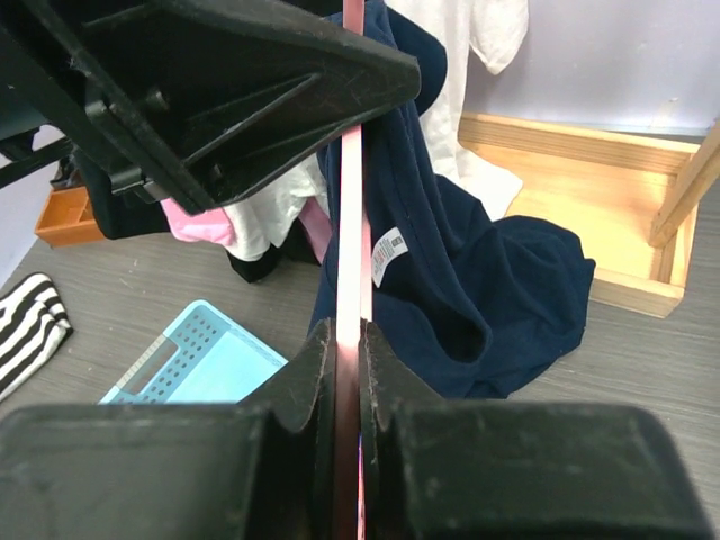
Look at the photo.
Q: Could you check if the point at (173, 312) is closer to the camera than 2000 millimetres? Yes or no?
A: yes
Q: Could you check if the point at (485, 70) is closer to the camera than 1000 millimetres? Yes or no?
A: yes
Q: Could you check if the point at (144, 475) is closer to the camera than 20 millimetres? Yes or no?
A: no
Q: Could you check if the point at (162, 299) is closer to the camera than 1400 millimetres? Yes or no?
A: yes
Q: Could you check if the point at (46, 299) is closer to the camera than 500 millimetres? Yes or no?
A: no
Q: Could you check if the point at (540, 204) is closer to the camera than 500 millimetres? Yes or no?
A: no
